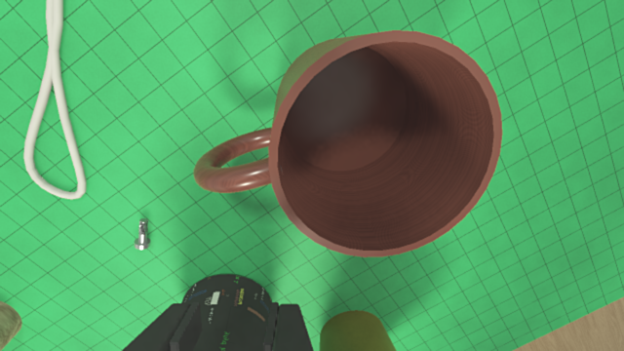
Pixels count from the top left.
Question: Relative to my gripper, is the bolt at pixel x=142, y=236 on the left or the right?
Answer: left

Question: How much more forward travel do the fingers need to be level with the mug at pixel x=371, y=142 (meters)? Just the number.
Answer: 0.105

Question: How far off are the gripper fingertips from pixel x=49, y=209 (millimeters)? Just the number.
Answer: 172

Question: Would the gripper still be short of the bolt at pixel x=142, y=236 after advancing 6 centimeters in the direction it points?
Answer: yes

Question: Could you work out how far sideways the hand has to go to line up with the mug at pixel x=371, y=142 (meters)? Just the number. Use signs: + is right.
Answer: +0.061

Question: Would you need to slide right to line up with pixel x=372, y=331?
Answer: yes

